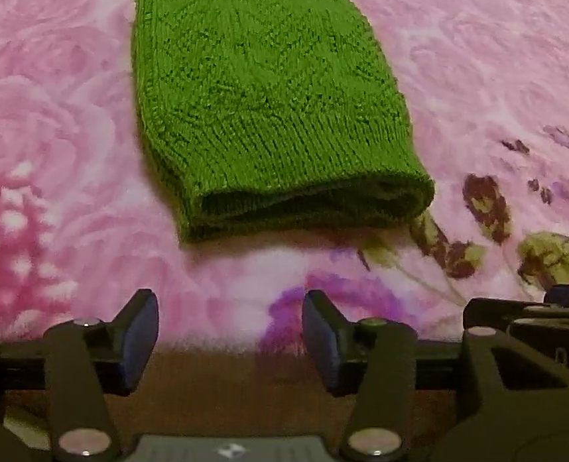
How far into the scene is the green knitted garment near (267, 97), counting from the camera? No need to be exact. Tell me briefly.
Answer:
12 in from the camera.
In this picture, how far from the camera is the point at (36, 373)? No need to be exact. Tell me briefly.
Answer:
Close to 3 in.
Looking at this photo, is the point at (239, 20) farther from the camera than the point at (483, 376)?
Answer:
Yes
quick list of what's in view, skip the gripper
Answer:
green knitted item, pink patterned fabric
Judging by depth only, is the point at (125, 268) nearer to the viewer than the point at (26, 50)?
Answer:
Yes
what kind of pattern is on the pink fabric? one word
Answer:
floral
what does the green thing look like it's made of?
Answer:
knitted yarn
